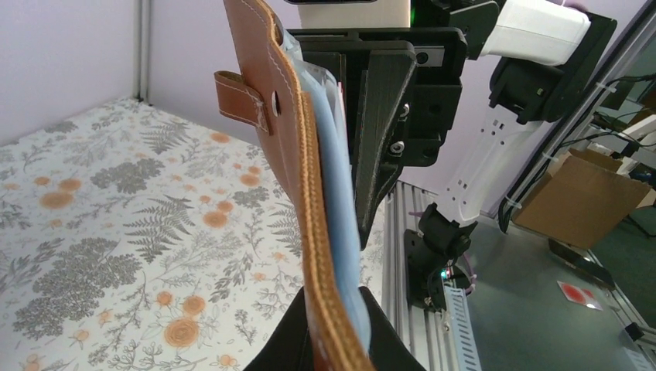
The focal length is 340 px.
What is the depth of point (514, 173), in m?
0.86
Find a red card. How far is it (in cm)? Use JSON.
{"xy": [579, 295], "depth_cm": 74.6}
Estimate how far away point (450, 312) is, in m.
0.58
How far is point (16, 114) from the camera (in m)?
0.58
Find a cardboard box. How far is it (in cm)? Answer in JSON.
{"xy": [582, 199], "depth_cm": 85.1}
